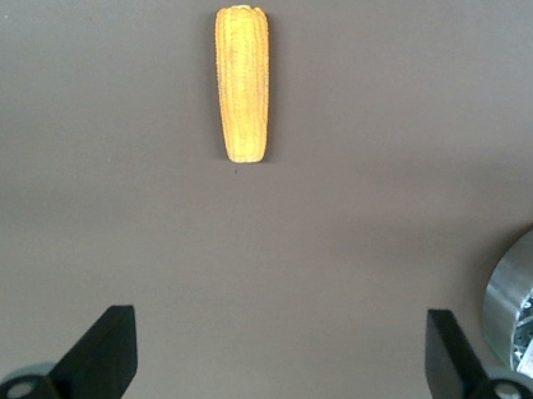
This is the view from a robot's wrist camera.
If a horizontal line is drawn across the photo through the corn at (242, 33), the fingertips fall below it.
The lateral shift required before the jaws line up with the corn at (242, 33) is 2.2 inches left.
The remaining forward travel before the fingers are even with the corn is 12.4 inches.
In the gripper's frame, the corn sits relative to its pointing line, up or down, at 4.9 inches up.
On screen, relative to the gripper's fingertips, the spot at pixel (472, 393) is lower.
